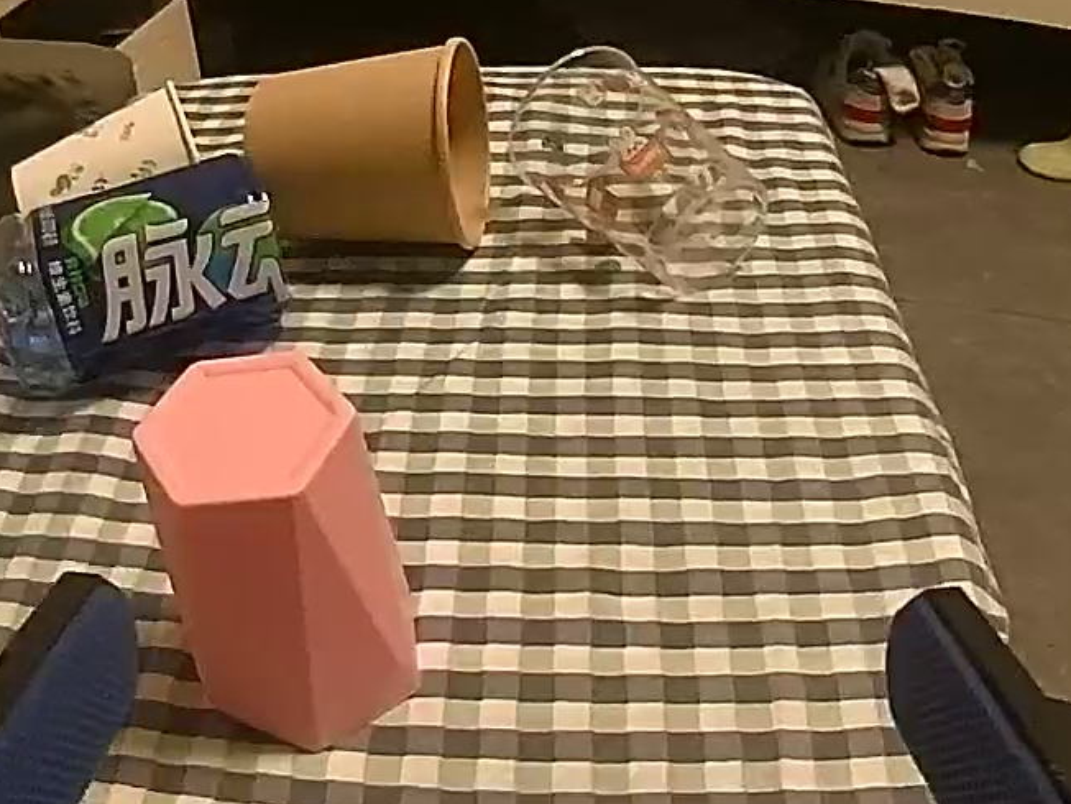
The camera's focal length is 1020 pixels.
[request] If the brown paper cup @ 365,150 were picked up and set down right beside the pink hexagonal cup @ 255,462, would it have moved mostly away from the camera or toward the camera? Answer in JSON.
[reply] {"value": "toward the camera"}
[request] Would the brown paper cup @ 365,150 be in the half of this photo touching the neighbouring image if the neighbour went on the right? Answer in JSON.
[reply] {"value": "no"}
